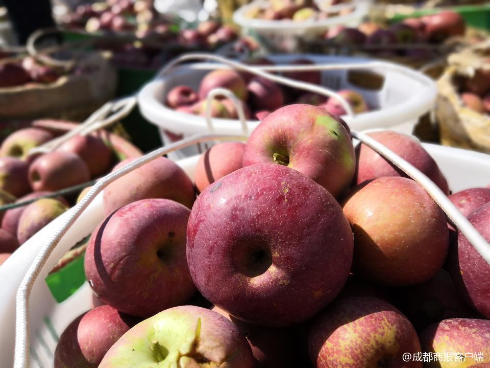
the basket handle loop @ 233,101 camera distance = 26 inches.
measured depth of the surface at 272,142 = 22 inches.
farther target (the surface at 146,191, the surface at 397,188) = The surface at 146,191.
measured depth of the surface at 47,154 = 36 inches.
